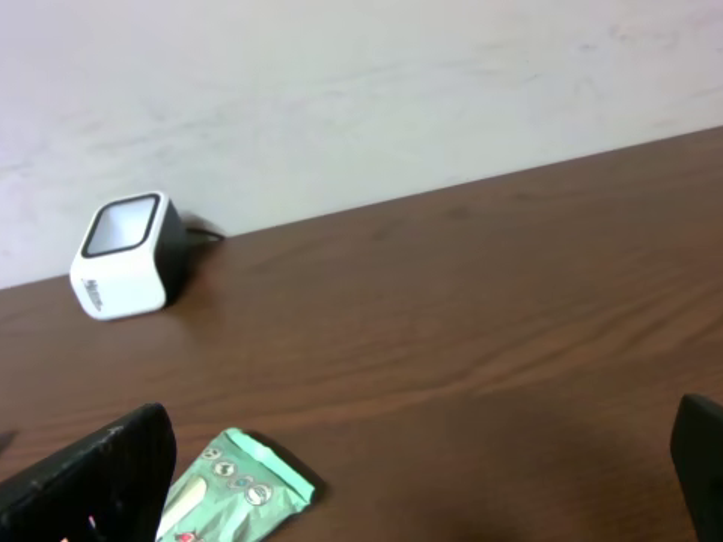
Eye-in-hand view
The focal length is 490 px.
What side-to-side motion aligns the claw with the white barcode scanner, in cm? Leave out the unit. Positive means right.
-27.1
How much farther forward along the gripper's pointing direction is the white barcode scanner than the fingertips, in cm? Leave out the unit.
33.6
